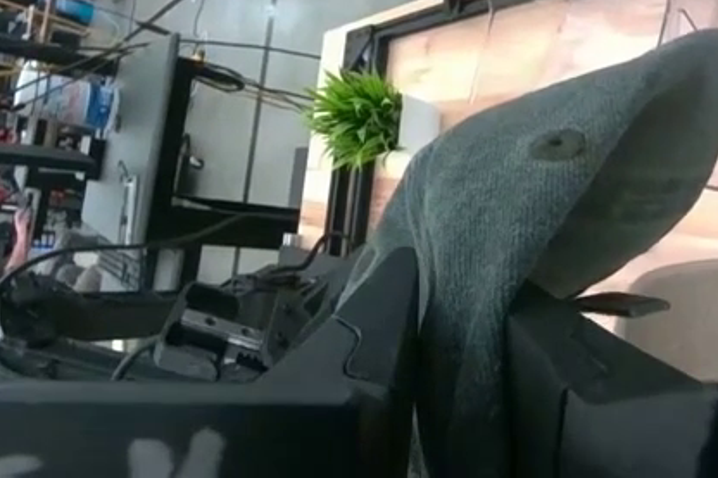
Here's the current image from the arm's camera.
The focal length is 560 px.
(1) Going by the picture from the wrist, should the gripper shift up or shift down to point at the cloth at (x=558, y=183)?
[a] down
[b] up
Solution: [b]
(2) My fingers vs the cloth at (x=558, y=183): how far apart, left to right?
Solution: right 0.017 metres
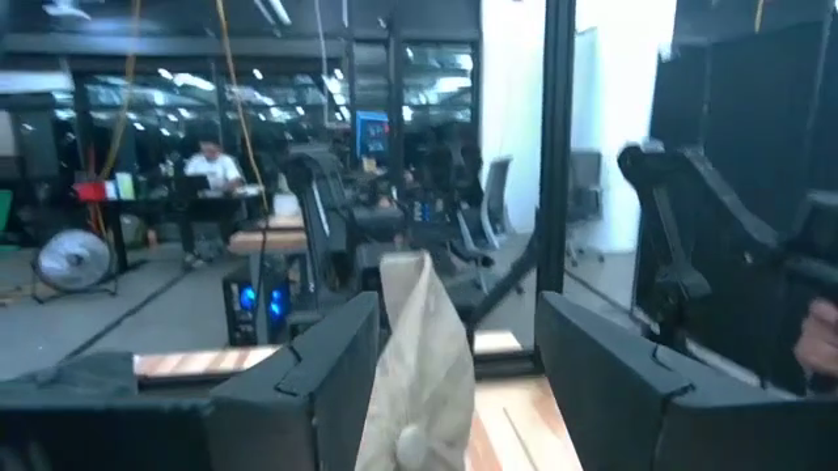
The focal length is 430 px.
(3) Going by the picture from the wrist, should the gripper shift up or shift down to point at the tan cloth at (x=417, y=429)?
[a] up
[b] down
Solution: [b]
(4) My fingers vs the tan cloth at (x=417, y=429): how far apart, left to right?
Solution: left 0.013 metres
